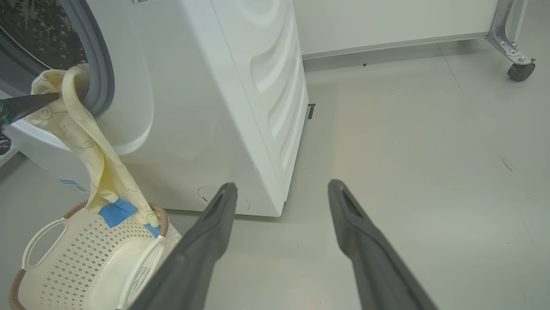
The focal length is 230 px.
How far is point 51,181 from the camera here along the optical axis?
85.4 cm

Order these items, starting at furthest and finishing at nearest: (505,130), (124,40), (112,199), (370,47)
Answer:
(370,47)
(505,130)
(112,199)
(124,40)

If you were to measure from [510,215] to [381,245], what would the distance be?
539 mm

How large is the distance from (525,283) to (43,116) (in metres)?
0.829

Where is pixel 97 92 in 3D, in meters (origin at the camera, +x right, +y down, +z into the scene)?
(-0.266, -0.095, 0.347)

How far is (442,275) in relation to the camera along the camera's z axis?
36.7 cm

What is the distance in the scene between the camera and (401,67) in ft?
2.680

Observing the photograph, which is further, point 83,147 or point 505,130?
point 505,130

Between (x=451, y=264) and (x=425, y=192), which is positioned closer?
(x=451, y=264)

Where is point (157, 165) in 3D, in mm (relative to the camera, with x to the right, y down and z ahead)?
(-217, 19, 431)

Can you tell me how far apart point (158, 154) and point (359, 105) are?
1.971ft

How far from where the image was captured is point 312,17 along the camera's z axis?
0.771 meters

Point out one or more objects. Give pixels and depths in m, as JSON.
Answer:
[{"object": "caster", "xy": [519, 70], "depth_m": 0.607}, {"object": "fabric", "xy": [85, 150], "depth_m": 0.396}, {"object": "basket", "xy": [77, 253], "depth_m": 0.515}, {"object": "washing machine", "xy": [218, 84], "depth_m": 0.275}]

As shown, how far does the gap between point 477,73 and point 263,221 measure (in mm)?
815

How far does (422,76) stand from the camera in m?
0.755

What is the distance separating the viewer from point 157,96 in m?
0.301

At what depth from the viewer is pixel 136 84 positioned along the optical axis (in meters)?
0.317

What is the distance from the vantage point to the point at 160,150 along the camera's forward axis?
1.291ft
